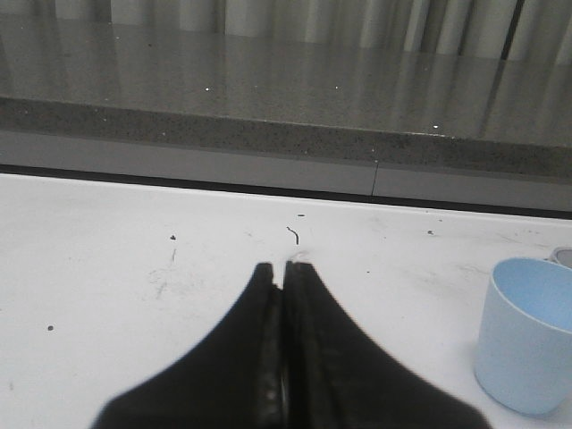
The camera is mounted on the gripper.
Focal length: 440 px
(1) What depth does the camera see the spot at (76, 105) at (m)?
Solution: 0.510 m from the camera.
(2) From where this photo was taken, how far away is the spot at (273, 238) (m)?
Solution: Maybe 0.466 m.
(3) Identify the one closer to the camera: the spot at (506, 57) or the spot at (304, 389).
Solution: The spot at (304, 389).
